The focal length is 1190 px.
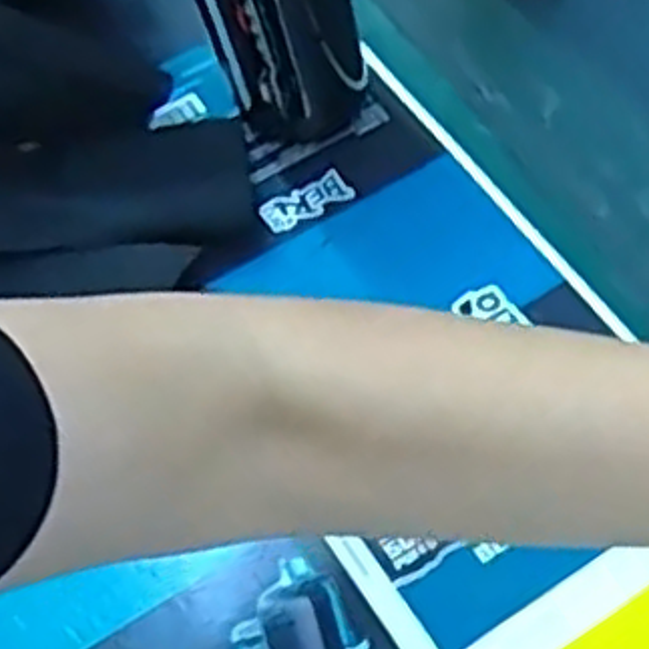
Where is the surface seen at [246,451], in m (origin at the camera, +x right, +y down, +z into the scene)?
(-0.021, 0.035, 0.331)

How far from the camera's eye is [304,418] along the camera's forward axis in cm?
33.4

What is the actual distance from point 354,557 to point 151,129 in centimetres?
22.4

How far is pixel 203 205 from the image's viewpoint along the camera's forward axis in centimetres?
55.2

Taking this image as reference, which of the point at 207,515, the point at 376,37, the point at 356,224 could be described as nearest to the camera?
the point at 207,515

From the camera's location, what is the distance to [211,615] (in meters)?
0.459

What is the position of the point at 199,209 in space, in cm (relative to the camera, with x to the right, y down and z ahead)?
(-5.4, -5.1, 55.1)

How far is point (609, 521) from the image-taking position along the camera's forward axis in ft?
1.122

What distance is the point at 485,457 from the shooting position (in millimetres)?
336

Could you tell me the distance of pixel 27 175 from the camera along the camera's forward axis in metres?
0.537

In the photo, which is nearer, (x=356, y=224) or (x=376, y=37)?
(x=356, y=224)

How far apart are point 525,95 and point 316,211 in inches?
4.99

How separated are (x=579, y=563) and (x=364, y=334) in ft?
0.524

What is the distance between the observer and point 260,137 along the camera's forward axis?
56.8 centimetres

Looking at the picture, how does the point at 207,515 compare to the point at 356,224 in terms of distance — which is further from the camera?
the point at 356,224

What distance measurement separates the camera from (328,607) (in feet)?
1.469

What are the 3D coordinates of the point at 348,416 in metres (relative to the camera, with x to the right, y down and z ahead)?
(0.007, 0.026, 0.335)

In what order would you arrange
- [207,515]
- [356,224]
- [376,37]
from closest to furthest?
[207,515] < [356,224] < [376,37]

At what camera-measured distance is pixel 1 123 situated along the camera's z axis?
0.536 meters

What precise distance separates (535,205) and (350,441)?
0.247m

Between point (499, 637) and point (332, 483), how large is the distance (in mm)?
133
